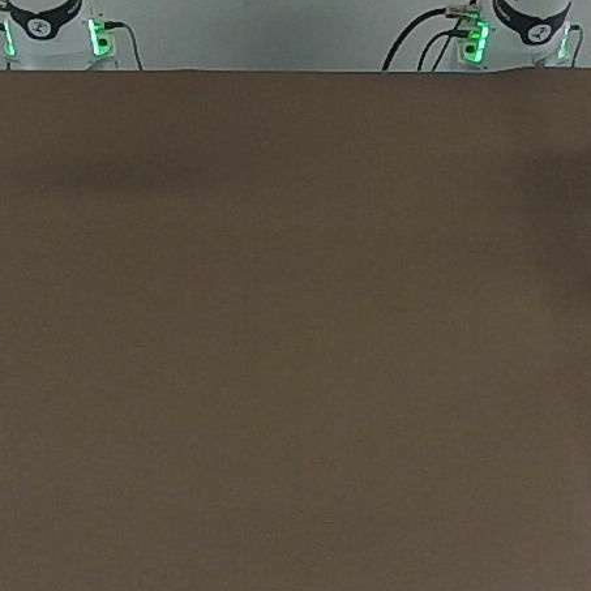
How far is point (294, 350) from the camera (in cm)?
96.2
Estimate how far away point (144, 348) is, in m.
0.963
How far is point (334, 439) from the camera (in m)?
0.897
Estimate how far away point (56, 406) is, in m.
0.918
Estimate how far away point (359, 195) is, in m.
1.105
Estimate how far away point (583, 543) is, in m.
0.837
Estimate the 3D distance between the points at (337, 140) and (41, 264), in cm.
45.0
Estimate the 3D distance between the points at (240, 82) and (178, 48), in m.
0.863
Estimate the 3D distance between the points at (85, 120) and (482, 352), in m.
0.645
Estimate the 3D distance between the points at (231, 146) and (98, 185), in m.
0.196
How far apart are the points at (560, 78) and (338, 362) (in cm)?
59.5
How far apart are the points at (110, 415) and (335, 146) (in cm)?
49.2
